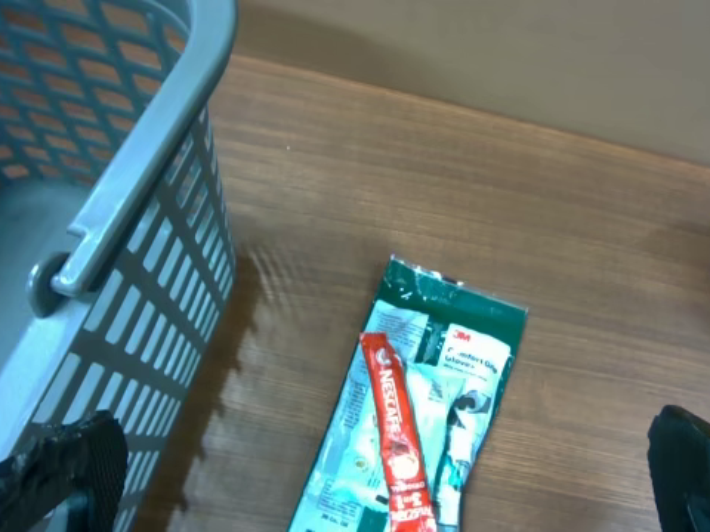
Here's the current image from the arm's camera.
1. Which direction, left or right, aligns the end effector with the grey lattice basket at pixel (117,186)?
left
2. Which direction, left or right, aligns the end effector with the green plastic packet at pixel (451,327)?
right
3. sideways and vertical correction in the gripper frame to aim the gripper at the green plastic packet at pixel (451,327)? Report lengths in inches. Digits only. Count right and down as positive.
[1.8, 6.6]
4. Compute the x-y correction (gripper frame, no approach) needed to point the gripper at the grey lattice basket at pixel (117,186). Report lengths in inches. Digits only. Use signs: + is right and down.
[-3.7, -1.0]
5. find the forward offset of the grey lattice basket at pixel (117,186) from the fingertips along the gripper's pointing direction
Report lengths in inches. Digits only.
3.3
